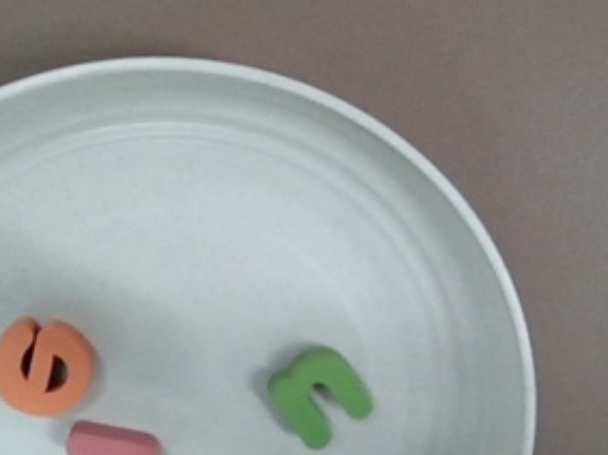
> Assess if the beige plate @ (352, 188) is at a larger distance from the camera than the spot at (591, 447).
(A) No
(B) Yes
A
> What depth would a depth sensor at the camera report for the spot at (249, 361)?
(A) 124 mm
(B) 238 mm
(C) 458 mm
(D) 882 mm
B
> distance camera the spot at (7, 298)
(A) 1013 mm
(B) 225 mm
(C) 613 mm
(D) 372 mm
B
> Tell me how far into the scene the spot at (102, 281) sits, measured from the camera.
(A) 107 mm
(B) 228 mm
B
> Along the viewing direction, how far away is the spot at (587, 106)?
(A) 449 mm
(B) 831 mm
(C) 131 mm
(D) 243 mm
D
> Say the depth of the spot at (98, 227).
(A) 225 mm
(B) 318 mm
A
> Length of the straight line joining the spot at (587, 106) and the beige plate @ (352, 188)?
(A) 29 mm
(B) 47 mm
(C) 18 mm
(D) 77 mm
D
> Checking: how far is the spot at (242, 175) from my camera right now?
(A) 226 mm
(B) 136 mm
A
